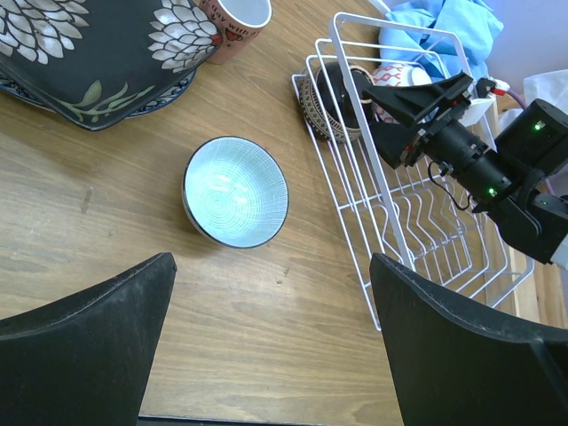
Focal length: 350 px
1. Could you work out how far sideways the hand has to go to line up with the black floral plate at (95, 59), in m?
0.153 to the left
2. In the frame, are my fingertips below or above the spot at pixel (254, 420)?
above
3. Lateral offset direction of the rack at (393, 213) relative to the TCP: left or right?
right
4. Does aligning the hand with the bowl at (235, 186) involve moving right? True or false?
false
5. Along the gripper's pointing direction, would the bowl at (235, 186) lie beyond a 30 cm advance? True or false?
false
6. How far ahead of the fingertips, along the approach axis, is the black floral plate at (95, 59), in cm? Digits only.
20.3
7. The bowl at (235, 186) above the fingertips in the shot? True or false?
true
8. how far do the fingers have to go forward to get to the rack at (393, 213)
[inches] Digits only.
6.5
